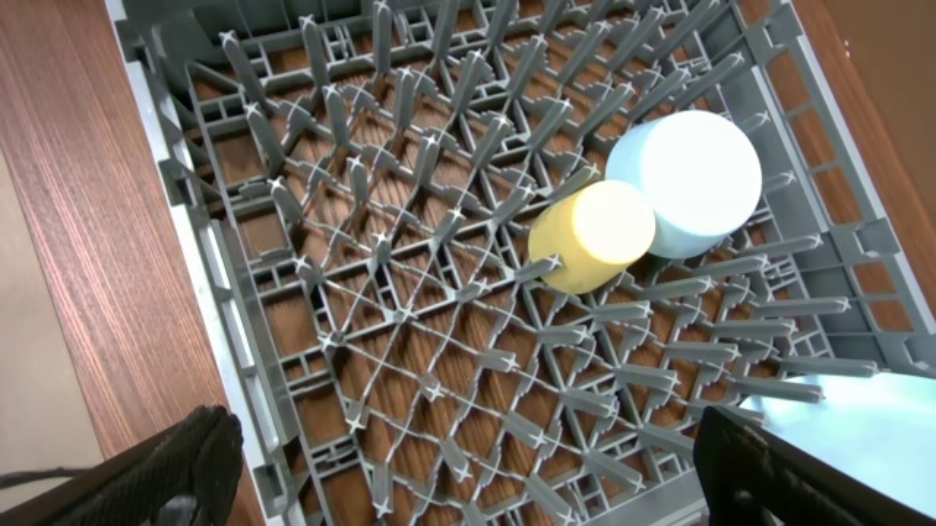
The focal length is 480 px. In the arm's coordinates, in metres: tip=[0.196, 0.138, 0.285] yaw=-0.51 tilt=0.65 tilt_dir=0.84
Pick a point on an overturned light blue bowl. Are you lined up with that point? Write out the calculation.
Overturned light blue bowl: pixel (695, 178)
Where the gripper would land, going straight down: (405, 370)
Offset right in the image ≈ 0.201 m
Offset up in the image ≈ 0.142 m
Image right, in the arm's axes = (cos(yaw), sin(yaw)) = (cos(-0.51), sin(-0.51)) = (0.873, -0.488)
Image up, in the arm's axes = (-sin(yaw), cos(yaw)) = (0.488, 0.873)
Move = offset right * image right + offset up * image up = 0.201 * (0.873, -0.488) + 0.142 * (0.488, 0.873) = (0.245, 0.026) m
Goal = tip + move = (0.196, 0.138) + (0.245, 0.026) = (0.441, 0.164) m
Distance to move = sqrt(0.245^2 + 0.026^2) = 0.246 m
Lined up (within 0.02 m)? 0.246 >= 0.02, so no
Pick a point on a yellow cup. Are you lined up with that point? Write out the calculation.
Yellow cup: pixel (594, 233)
Where the gripper would land, going straight down: (405, 370)
Offset right in the image ≈ 0.113 m
Offset up in the image ≈ 0.092 m
Image right, in the arm's axes = (cos(yaw), sin(yaw)) = (cos(-0.51), sin(-0.51)) = (0.873, -0.488)
Image up, in the arm's axes = (-sin(yaw), cos(yaw)) = (0.488, 0.873)
Move = offset right * image right + offset up * image up = 0.113 * (0.873, -0.488) + 0.092 * (0.488, 0.873) = (0.144, 0.025) m
Goal = tip + move = (0.196, 0.138) + (0.144, 0.025) = (0.340, 0.163) m
Distance to move = sqrt(0.144^2 + 0.025^2) = 0.146 m
Lined up (within 0.02 m)? 0.146 >= 0.02, so no
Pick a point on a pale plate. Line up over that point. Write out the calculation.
Pale plate: pixel (870, 417)
Where the gripper would land, going straight down: (405, 370)
Offset right in the image ≈ 0.349 m
Offset up in the image ≈ -0.030 m
Image right, in the arm's axes = (cos(yaw), sin(yaw)) = (cos(-0.51), sin(-0.51)) = (0.873, -0.488)
Image up, in the arm's axes = (-sin(yaw), cos(yaw)) = (0.488, 0.873)
Move = offset right * image right + offset up * image up = 0.349 * (0.873, -0.488) + (-0.030) * (0.488, 0.873) = (0.290, -0.197) m
Goal = tip + move = (0.196, 0.138) + (0.290, -0.197) = (0.486, -0.059) m
Distance to move = sqrt(0.290^2 + (-0.197)^2) = 0.351 m
Already lined up (within 0.02 m)? 0.351 >= 0.02, so no
